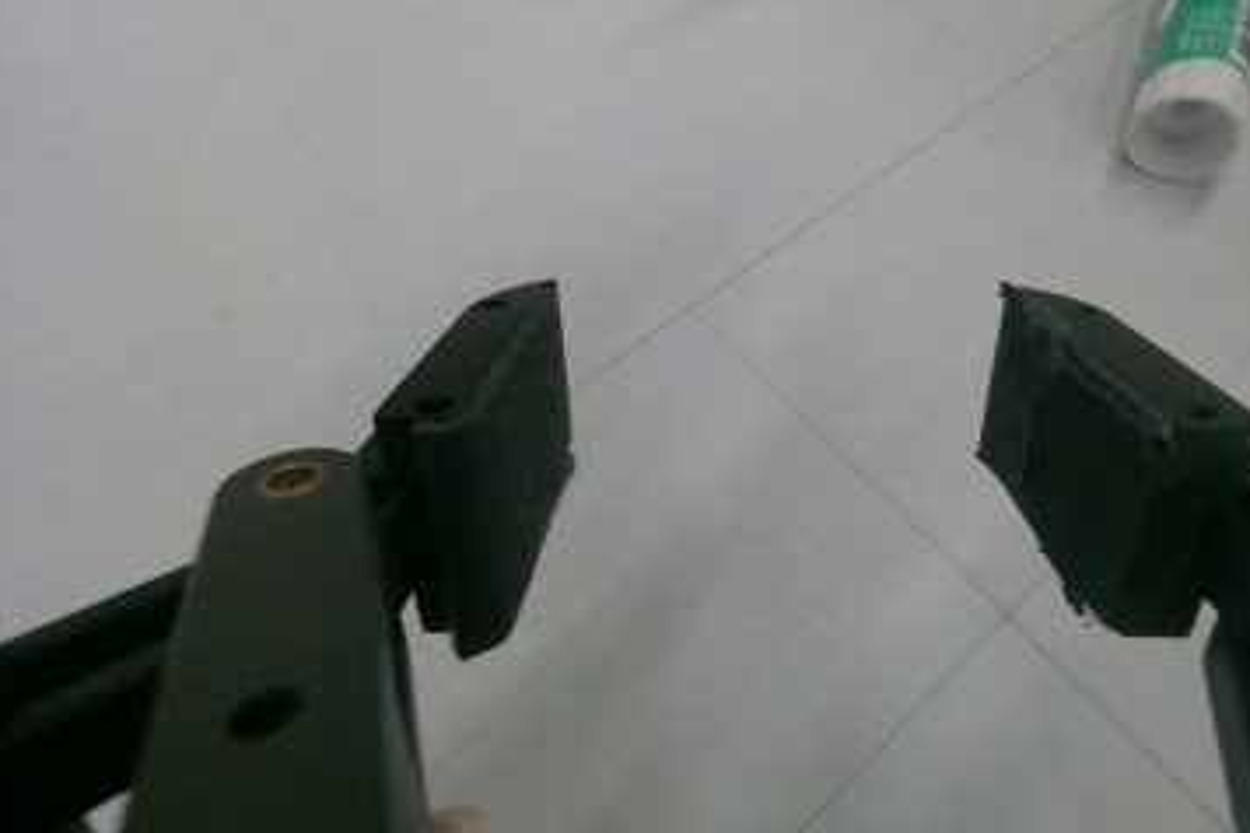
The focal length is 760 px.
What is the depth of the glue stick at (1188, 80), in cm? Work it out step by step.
True size ≈ 2.5 cm
Edges: (1140, 70), (1249, 94)
Size in the image = √((1249 − 1140)² + (94 − 70)²) = 112 px
Depth = focal length × true size ÷ size in the image = 760 × 2.5 ÷ 112 = 17.0 cm
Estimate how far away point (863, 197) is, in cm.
19.1
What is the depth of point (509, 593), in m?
0.09
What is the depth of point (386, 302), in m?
0.17
